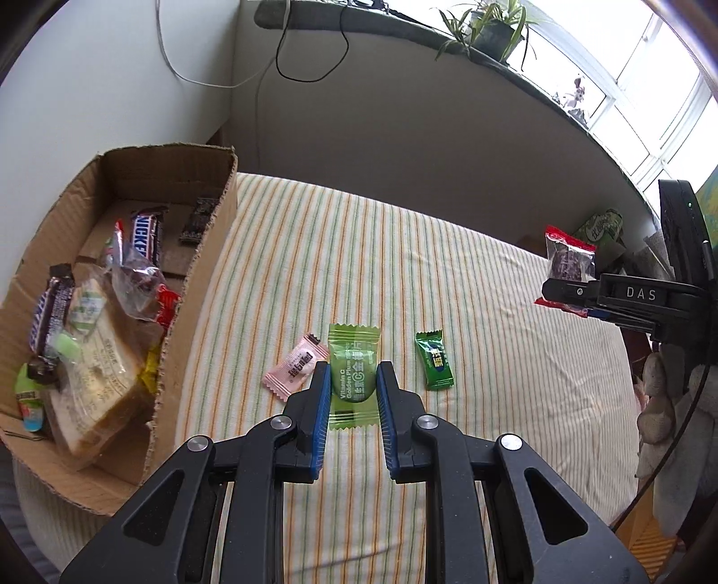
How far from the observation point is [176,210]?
0.211 m

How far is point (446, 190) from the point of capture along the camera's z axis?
0.680 meters

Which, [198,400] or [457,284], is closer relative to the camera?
[198,400]

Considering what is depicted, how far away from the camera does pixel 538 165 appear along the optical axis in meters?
0.558

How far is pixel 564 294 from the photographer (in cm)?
16.6

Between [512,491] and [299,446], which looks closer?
[512,491]

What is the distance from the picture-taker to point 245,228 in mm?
226

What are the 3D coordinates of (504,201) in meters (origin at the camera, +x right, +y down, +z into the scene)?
(0.437, -0.284, 0.683)

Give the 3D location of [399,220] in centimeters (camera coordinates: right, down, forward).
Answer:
(4.8, -8.1, 27.9)

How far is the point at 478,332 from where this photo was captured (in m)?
0.239

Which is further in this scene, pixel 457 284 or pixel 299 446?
pixel 457 284

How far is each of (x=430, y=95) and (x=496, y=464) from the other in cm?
63.9

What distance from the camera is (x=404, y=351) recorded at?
0.688ft

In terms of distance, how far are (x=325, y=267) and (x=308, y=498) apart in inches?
6.90

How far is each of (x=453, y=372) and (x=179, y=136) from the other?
1.747 ft

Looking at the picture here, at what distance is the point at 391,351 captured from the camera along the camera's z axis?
0.207 metres

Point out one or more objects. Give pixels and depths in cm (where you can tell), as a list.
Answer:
- pink candy [295,372]: 17.7 cm
- light green candy [352,373]: 11.2 cm
- dark green candy [433,365]: 20.4 cm
- striped tablecloth [359,270]: 23.5 cm
- cardboard box [198,288]

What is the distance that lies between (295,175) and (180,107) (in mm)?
380
